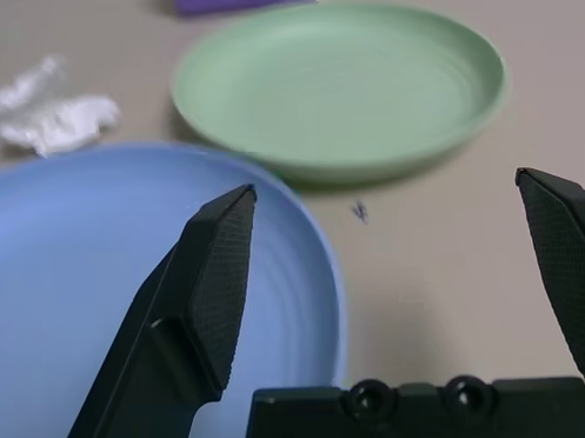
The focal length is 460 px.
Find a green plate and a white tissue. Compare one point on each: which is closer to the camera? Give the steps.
Green plate: pixel (332, 91), depth ≈ 29.6 cm
White tissue: pixel (30, 114), depth ≈ 25.6 cm
Compare the depths: 25.6 < 29.6
Closer to the camera: white tissue
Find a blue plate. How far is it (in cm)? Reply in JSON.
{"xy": [77, 226], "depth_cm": 20.3}
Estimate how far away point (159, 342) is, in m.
0.079
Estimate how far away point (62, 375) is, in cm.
15.4
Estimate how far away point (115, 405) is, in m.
0.067
